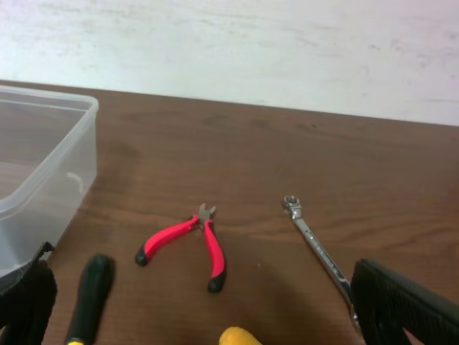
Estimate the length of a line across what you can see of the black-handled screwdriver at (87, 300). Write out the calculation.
Actual size ≈ 2.1 cm
Edge pixels: (77, 297), (103, 305)
Size in pixels = √((103 − 77)² + (305 − 297)²) = 27 px
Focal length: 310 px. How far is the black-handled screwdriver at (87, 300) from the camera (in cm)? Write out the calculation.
Depth = focal length × actual size / size in pixels = 310 × 2.1 / 27 = 24.1 cm
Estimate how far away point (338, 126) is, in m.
0.556
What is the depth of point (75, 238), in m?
0.307
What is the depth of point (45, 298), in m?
0.090
